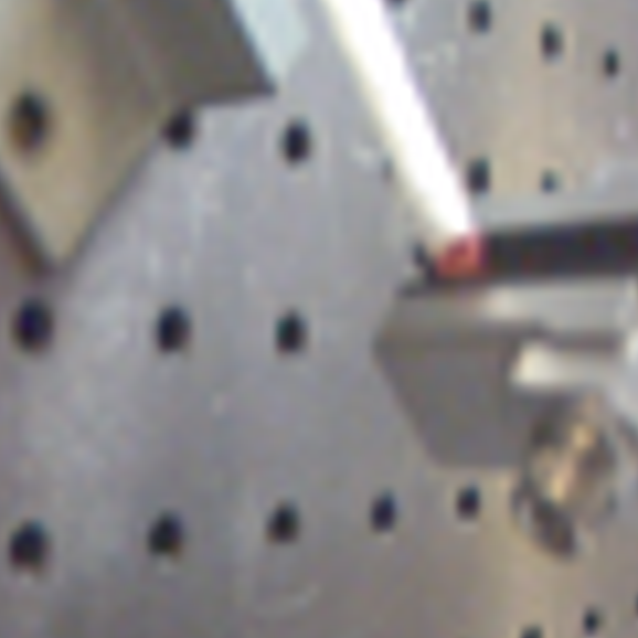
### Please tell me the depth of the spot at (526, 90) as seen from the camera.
23.2 centimeters.

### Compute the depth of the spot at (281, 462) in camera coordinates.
18.7 centimeters.

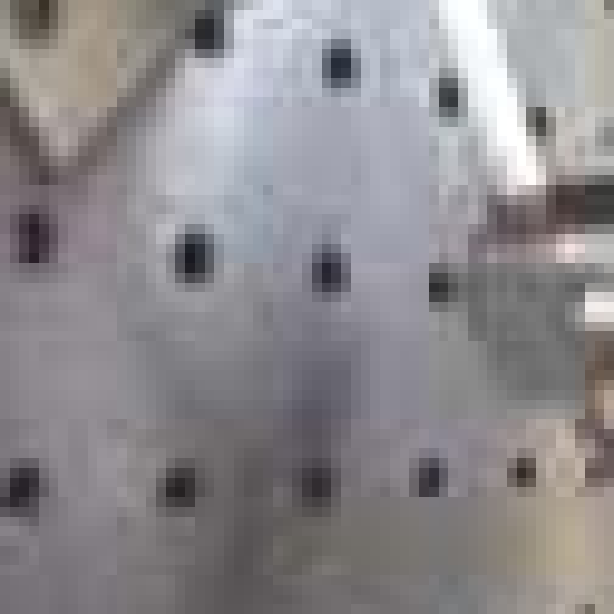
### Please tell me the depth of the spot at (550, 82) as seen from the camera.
18.9 centimeters.

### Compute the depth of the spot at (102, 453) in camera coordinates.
13.2 centimeters.

